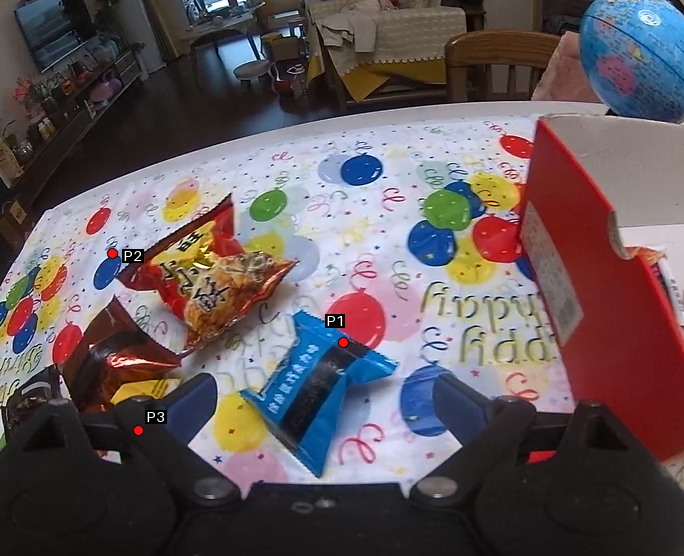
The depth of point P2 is 35 centimetres.
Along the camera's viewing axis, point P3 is 7 centimetres out.
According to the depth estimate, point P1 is 21 centimetres from the camera.
